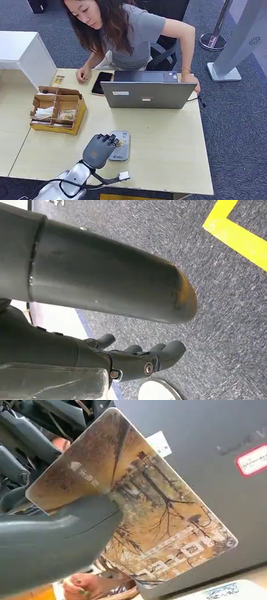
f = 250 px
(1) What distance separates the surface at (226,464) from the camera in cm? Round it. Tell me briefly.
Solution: 29 cm from the camera.
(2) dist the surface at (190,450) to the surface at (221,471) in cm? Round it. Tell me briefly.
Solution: I'd say 4 cm.
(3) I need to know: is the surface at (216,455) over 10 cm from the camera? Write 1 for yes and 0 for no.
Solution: 1
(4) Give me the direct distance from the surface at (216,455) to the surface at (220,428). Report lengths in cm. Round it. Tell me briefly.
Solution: Just about 3 cm.
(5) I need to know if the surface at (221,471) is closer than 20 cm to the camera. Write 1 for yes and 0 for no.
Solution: 0
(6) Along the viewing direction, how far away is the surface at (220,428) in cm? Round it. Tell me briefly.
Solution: It's about 29 cm away.
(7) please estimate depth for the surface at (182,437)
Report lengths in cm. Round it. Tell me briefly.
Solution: It's roughly 30 cm from the lens.
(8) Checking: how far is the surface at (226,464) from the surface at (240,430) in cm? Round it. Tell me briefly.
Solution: About 4 cm.
